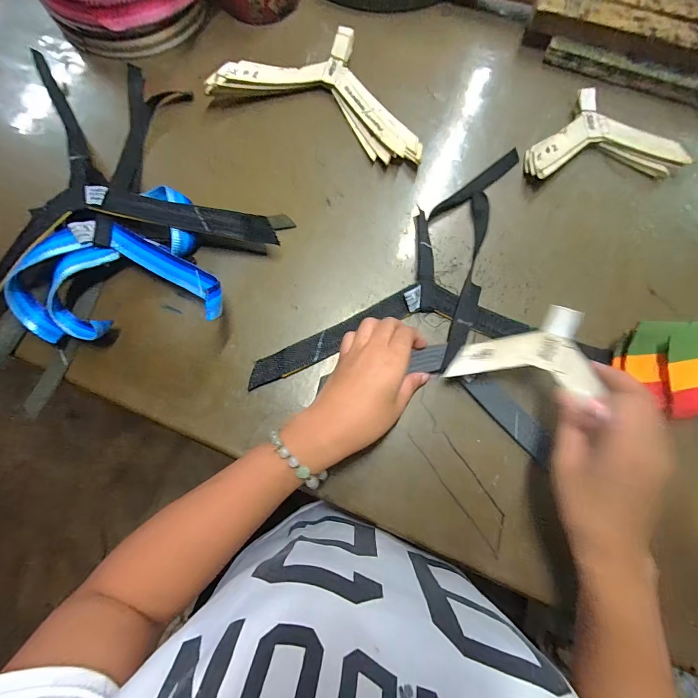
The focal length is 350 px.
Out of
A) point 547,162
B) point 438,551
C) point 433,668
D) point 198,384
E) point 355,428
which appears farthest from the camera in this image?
point 547,162

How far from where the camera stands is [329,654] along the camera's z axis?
0.171m

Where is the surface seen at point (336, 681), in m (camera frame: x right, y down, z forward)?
(-0.006, 0.153, 0.163)

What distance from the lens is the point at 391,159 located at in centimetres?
40.5

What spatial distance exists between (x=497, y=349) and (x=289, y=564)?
0.237 metres

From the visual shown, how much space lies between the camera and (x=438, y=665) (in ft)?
0.617

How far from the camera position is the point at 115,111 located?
431 millimetres

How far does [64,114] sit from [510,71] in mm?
549

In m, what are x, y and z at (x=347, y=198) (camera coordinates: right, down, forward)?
(-0.001, -0.169, 0.398)

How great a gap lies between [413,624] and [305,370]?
216 mm

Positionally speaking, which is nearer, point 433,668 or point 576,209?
point 433,668

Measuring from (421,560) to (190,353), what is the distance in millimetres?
290

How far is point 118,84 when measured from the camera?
429mm

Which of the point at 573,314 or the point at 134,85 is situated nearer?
the point at 573,314

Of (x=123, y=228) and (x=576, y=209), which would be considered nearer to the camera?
(x=123, y=228)

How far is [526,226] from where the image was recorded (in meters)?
0.398

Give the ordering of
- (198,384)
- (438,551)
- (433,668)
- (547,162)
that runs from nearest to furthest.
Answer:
(433,668)
(438,551)
(198,384)
(547,162)

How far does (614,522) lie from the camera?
239 mm

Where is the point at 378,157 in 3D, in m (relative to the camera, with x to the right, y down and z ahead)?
(0.033, -0.218, 0.403)

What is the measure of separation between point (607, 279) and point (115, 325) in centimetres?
51.6

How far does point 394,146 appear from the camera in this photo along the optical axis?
0.395 metres

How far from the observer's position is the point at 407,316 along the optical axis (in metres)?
0.359

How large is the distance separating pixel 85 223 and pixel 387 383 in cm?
33.4
